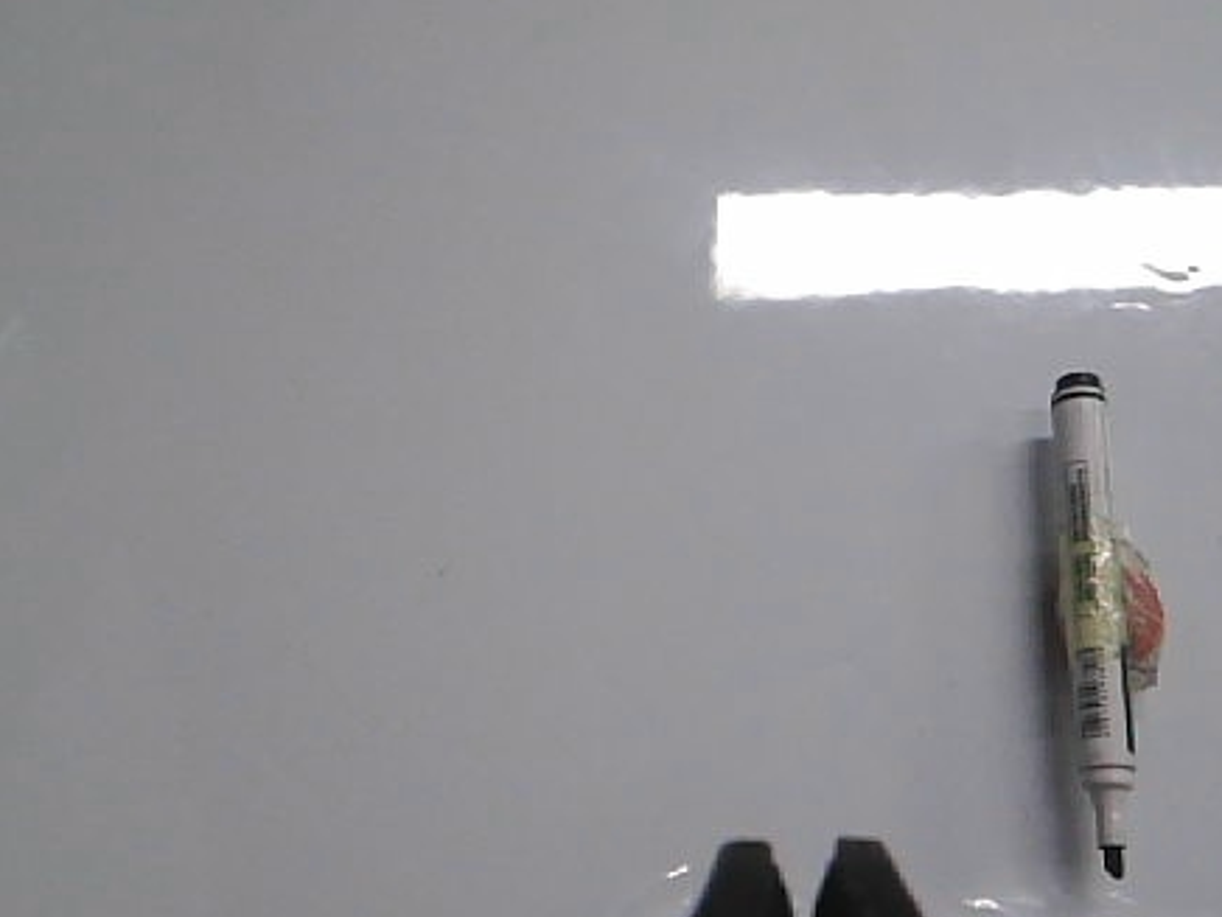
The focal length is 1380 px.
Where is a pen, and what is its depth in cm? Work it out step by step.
Location: (1091, 581)
Opposite edges: (1078, 373), (1110, 874)
Apparent span = √((1110 - 1078)² + (874 - 373)²) = 502 px
Physical span ≈ 13.7 cm
Depth = focal length × physical span / apparent span = 1380 × 13.7 / 502 = 37.7 cm
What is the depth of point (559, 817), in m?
0.35
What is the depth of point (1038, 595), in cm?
38.6
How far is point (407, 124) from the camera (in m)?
0.42
